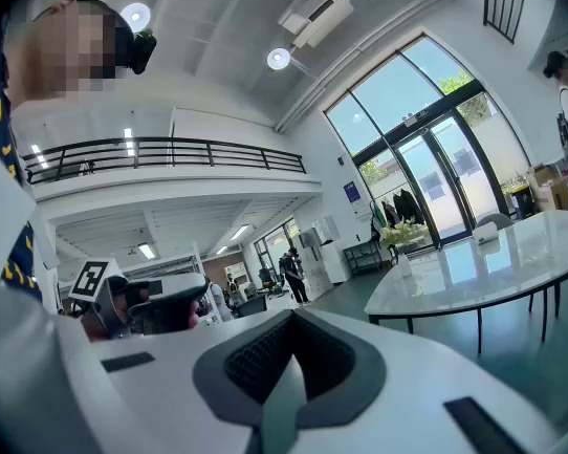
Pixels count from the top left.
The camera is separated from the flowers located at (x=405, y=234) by 0.75 m.
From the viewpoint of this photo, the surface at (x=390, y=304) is 0.54 m away.
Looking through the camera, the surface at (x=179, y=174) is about 2.08 m away.
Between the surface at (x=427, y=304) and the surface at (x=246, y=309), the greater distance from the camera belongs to the surface at (x=246, y=309).
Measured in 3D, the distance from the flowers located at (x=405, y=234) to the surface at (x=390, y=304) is 0.42 m.
